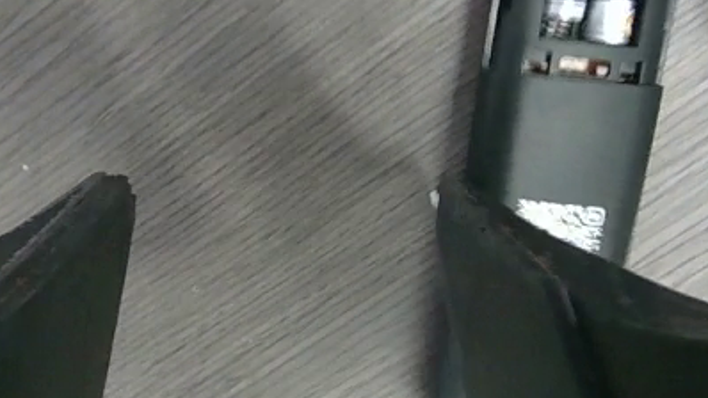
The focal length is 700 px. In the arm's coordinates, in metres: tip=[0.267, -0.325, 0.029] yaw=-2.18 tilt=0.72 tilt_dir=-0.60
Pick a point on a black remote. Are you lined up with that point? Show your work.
Black remote: pixel (582, 87)
Where the gripper would land, going straight down: (283, 179)
Offset right in the image ≈ 0.062 m
Offset up in the image ≈ 0.024 m
Image right, in the arm's axes = (cos(yaw), sin(yaw)) = (cos(-2.18), sin(-2.18)) = (-0.572, -0.820)
Image up, in the arm's axes = (-sin(yaw), cos(yaw)) = (0.820, -0.572)
Move = offset right × image right + offset up × image up = 0.062 × (-0.572, -0.820) + 0.024 × (0.820, -0.572) = (-0.016, -0.065) m
New position = tip + move = (0.267, -0.325) + (-0.016, -0.065) = (0.251, -0.390) m
Distance to move = √((-0.016)² + (-0.065)²) = 0.067 m
Lined up (within 0.02 m)? 0.067 ≥ 0.02, so no
